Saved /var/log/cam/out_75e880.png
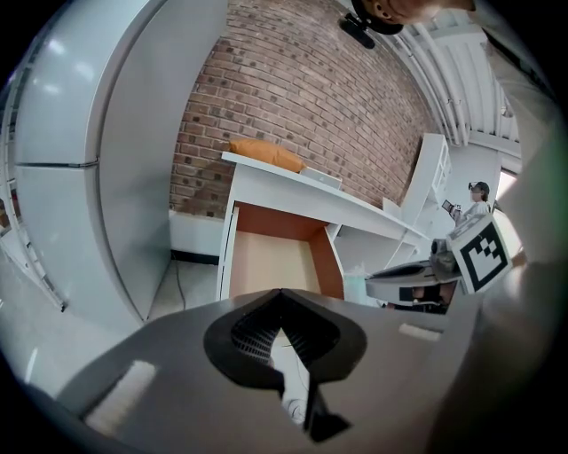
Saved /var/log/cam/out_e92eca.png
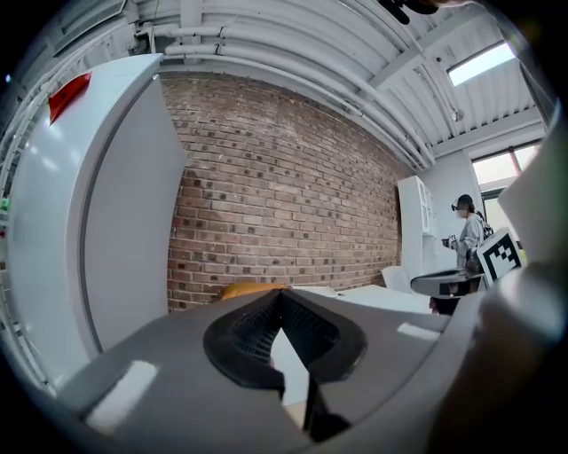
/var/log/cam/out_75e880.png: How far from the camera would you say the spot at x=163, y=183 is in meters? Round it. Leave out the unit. 0.51
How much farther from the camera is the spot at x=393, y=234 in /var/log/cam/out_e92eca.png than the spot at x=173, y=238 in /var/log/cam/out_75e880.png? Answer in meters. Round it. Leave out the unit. 0.61
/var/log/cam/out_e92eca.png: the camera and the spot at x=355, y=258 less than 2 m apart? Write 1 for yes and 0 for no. 1
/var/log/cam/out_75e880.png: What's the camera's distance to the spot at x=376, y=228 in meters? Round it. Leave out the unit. 0.47
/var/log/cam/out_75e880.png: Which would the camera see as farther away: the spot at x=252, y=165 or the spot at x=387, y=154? spot at x=387, y=154
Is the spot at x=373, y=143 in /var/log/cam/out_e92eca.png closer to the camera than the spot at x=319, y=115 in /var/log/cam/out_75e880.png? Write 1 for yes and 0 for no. 0
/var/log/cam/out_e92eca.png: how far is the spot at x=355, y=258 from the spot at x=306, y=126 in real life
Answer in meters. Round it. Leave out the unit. 1.23
